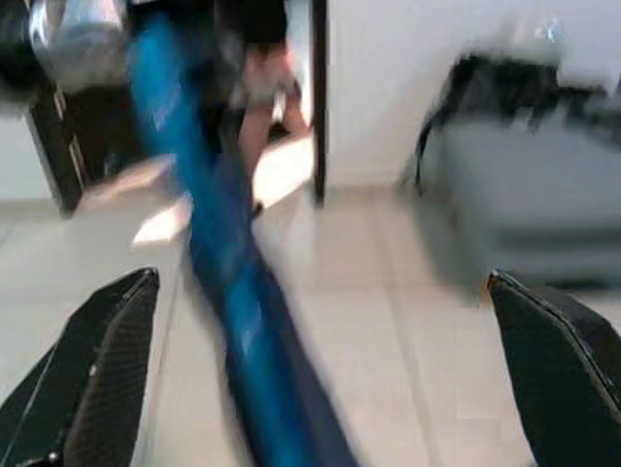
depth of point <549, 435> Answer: Close to 92 millimeters.
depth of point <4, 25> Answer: Close to 355 millimeters.
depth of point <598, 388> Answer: Close to 77 millimeters.
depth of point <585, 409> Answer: Close to 80 millimeters.
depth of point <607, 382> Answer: Close to 77 millimeters.
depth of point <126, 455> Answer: Close to 85 millimeters.
